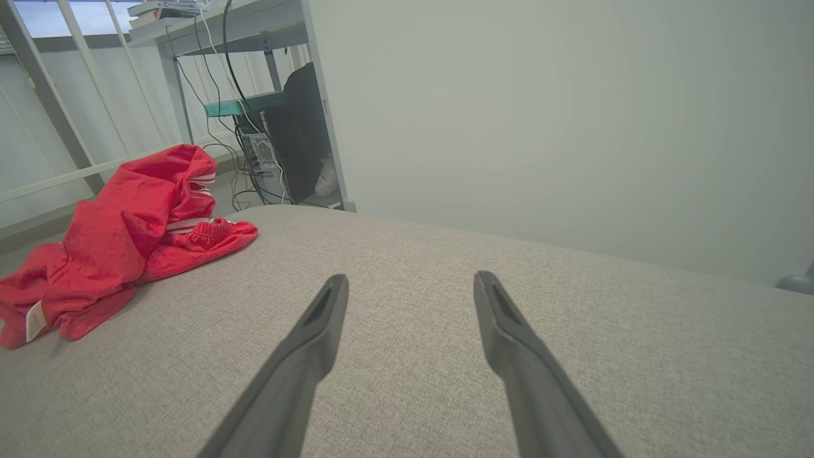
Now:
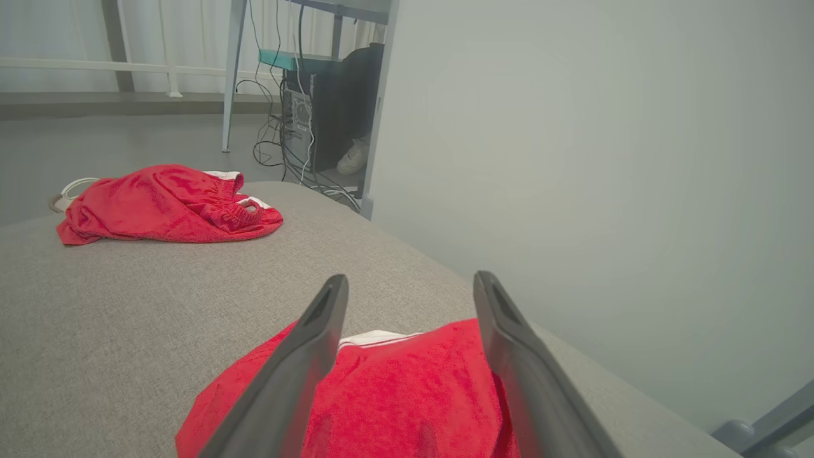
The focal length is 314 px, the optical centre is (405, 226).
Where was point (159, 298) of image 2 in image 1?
[149, 329]
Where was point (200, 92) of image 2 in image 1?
hidden
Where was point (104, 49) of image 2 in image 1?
[67, 159]
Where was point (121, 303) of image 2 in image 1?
[112, 345]
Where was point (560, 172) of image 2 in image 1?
[514, 97]
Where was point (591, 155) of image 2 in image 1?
[535, 68]
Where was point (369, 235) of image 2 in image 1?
[350, 219]
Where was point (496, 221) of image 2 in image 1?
[474, 171]
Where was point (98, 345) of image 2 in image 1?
[96, 386]
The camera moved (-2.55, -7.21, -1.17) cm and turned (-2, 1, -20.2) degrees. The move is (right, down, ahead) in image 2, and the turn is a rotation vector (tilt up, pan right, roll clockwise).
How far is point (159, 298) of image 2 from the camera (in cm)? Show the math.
In image 1: (149, 329)
Lens distortion: small
Corrected for the turn = (149, 329) rotated by (2, -1, 20.2) degrees = (123, 223)
Disparity in y = 223 - 298 = -75 px
Pixels from centre = 223 - 226 = -3 px
Depth = (focal length × move down - pixels from centre × move ahead) / disparity = (314 × (-7.21) - (-3) × (-1.17)) / (-75) = (-2263.94 - 3.51) / (-75) = -2267.45 / (-75) = 30.2 cm
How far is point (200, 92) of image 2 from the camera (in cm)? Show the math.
In image 1: hidden, so can't triangulate
Estimated depth ≈ 161.0 cm
